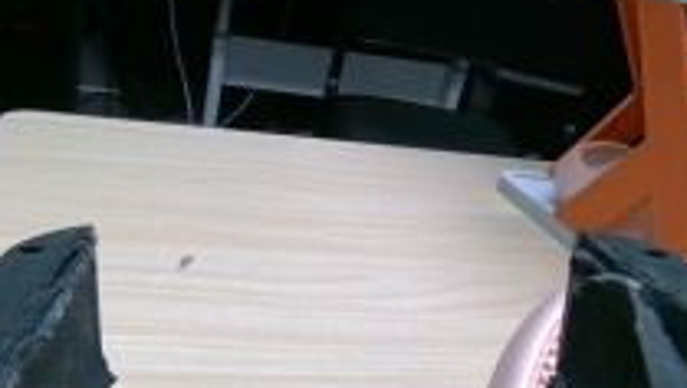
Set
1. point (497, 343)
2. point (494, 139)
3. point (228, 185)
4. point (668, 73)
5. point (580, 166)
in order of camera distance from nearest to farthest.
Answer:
1. point (497, 343)
2. point (668, 73)
3. point (228, 185)
4. point (580, 166)
5. point (494, 139)

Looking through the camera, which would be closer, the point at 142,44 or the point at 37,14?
the point at 37,14

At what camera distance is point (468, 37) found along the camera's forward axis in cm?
124.4

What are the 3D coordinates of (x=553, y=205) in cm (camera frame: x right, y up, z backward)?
(14.9, -0.9, -52.7)

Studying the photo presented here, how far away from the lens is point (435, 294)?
1.273 feet

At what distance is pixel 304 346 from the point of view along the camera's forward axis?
0.314 m

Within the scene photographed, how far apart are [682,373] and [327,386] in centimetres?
22.4

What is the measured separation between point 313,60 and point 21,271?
2170 millimetres

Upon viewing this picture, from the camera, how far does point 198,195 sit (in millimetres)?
438

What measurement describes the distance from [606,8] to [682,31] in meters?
0.867

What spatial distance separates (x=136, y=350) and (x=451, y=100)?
2.028 metres

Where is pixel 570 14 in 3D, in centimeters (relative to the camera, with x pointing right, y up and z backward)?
(36.6, 29.0, -122.7)

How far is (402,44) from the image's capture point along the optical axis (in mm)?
1251

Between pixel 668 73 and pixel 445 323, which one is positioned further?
pixel 668 73

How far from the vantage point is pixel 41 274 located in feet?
0.267

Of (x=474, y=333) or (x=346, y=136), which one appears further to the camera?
(x=346, y=136)

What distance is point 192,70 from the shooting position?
7.424 feet

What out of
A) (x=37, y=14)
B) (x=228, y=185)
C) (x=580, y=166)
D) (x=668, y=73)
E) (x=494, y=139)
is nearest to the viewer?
(x=668, y=73)

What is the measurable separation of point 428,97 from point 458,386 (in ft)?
6.396

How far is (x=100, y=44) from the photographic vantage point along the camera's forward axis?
2.214m

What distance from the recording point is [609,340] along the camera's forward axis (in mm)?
91

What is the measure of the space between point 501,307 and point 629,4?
24.9cm

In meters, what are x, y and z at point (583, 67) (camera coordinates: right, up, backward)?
(0.408, 0.215, -1.286)
